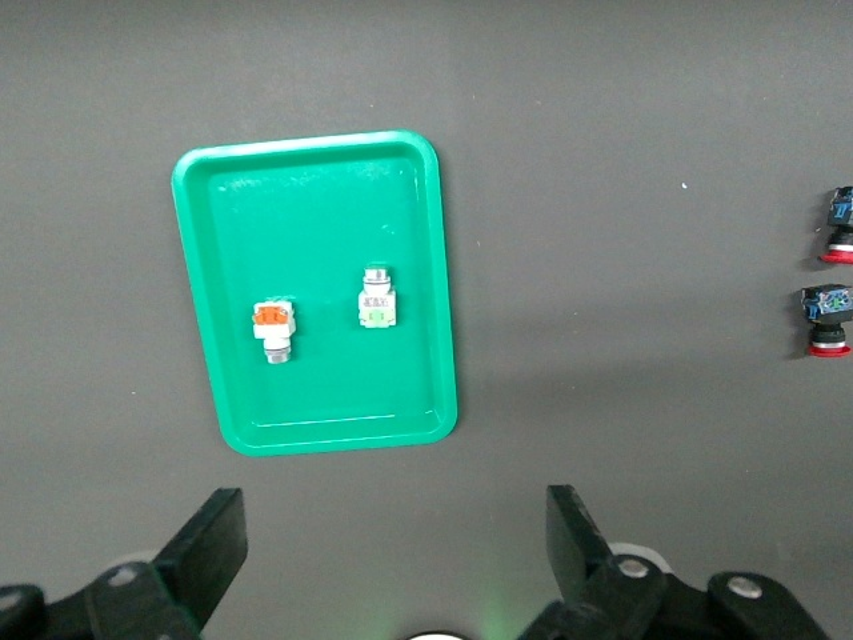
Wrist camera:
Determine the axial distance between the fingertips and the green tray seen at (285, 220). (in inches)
15.4
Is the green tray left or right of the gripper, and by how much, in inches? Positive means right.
-5.6
